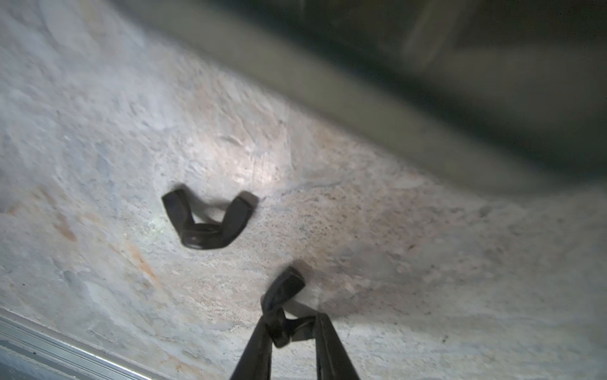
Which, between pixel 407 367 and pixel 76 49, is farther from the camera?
pixel 407 367

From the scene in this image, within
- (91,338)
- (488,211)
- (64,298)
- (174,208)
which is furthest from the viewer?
(91,338)

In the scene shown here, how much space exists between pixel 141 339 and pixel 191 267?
10.9 centimetres

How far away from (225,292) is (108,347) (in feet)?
0.536

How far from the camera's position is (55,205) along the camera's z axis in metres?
0.108

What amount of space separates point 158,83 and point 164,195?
0.038 m

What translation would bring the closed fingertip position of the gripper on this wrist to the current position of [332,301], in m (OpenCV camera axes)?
(0.017, -0.007, 0.002)

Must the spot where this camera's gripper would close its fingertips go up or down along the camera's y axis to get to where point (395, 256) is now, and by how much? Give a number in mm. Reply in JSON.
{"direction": "up", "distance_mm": 31}

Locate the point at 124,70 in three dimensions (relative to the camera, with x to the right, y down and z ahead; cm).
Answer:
(-5.5, -3.9, 6.9)

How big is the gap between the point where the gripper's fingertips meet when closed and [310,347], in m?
0.034

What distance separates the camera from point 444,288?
0.081 meters

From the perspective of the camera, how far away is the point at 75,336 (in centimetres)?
18.8

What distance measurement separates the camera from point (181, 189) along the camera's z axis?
0.085 m

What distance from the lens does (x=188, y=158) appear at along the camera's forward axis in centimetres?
7.9

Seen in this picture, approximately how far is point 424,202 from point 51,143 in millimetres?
148

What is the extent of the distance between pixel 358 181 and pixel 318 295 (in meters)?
0.056

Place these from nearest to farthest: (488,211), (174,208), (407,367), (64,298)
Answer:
(488,211) < (174,208) < (407,367) < (64,298)

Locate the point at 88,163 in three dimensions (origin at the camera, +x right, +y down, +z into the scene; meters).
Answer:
(-0.089, -0.015, 0.091)

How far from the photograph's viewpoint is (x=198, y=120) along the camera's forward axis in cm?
7.1

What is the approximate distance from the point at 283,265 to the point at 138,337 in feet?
0.495

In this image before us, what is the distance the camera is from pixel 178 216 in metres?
0.086

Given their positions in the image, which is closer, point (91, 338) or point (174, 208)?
point (174, 208)

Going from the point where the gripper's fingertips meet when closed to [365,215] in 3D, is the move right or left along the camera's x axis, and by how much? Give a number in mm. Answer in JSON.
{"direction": "right", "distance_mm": 24}

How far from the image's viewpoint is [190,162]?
7.9 cm

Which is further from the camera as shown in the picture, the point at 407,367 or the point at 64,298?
the point at 64,298

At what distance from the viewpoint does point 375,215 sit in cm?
7.3

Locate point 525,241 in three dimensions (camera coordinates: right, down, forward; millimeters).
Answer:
(72, 12, 66)
